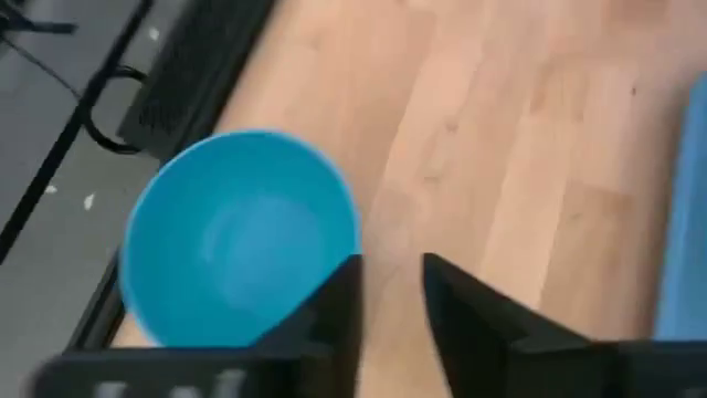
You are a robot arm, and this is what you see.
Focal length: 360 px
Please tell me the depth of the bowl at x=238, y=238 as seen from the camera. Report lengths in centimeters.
Looks like 27.0 cm.
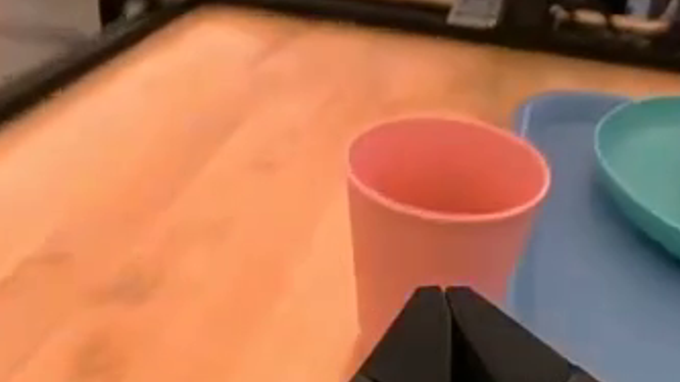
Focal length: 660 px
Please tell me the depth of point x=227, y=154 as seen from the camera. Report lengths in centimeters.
Looks like 46.2 cm.
